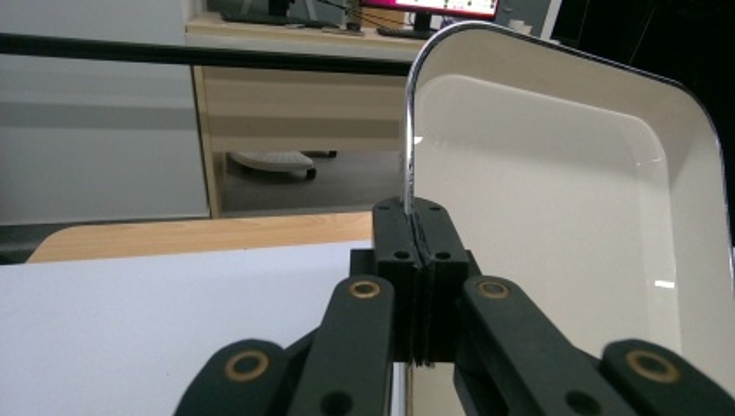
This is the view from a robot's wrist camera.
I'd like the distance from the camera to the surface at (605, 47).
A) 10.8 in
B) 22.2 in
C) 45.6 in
C)
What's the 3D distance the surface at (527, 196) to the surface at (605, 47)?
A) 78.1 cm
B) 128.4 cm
B)
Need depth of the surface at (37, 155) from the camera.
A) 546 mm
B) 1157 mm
B)
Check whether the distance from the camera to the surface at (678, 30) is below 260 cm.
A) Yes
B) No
A)
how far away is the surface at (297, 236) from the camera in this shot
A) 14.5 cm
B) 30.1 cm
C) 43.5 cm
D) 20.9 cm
C)
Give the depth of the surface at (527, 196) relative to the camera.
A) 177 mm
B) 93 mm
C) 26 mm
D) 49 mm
A)
